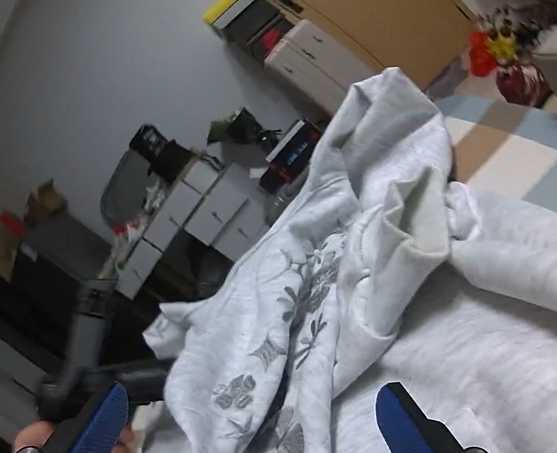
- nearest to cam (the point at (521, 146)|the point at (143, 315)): the point at (521, 146)
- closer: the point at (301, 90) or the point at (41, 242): the point at (301, 90)
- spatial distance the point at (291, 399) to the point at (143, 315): 6.4 ft
